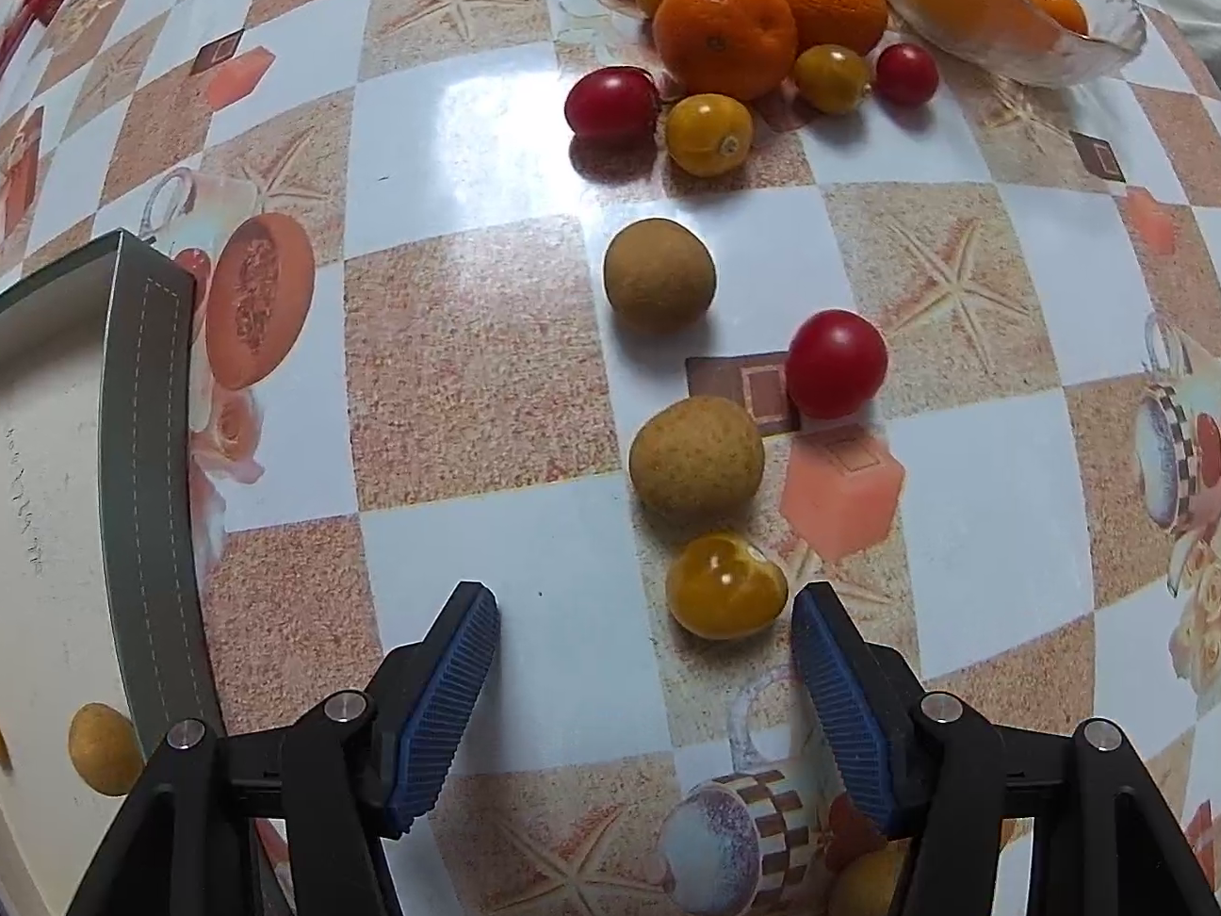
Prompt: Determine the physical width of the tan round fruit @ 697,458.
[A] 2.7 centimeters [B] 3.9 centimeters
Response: [A] 2.7 centimeters

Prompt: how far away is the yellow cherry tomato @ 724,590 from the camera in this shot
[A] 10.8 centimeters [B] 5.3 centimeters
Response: [A] 10.8 centimeters

